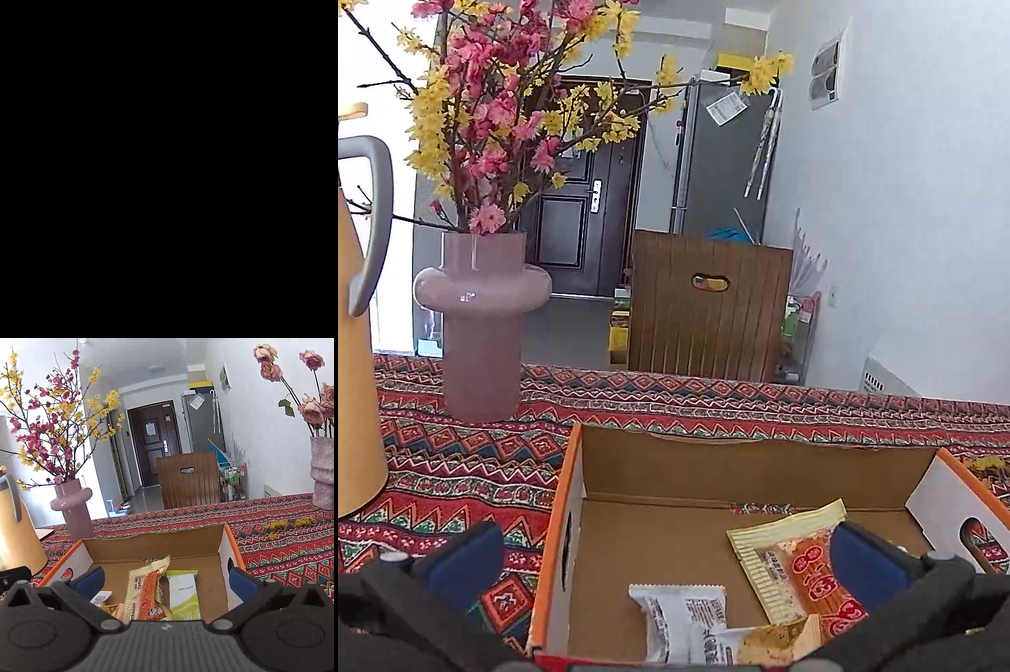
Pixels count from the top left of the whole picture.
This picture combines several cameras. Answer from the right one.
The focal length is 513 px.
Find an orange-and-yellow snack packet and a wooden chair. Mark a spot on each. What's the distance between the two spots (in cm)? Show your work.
Orange-and-yellow snack packet: at (802, 567), depth ≈ 34.1 cm
Wooden chair: at (710, 307), depth ≈ 124.9 cm
Offset across the image ≈ 34.7 cm
Depth offset = 124.9 − 34.1 = 90.8 cm
Straight-line distance = √(offset across the image² + depth offset²) = √(34.7² + 90.8²) = 97.2 cm
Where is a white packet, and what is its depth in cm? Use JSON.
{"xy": [679, 618], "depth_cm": 28.4}
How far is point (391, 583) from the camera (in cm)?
7.8
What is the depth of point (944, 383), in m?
1.212
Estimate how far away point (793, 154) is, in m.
2.497
